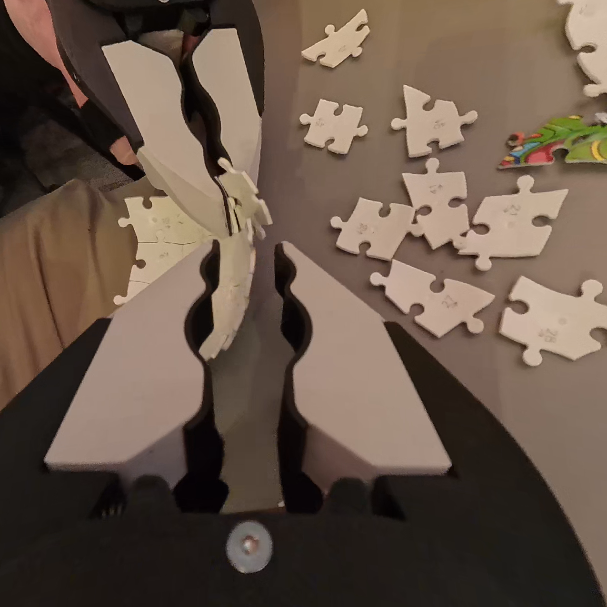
> Report the depth value at the spot at pixel (323, 343).
A) 9 cm B) 6 cm C) 15 cm
A
> As seen in the photo, which lies farther from the camera: the spot at pixel (120, 373) or the spot at pixel (223, 276)?
A) the spot at pixel (223, 276) B) the spot at pixel (120, 373)
A
> How far is the spot at pixel (550, 64) from where the picture was taken?
A) 9 cm B) 18 cm C) 6 cm D) 13 cm
B
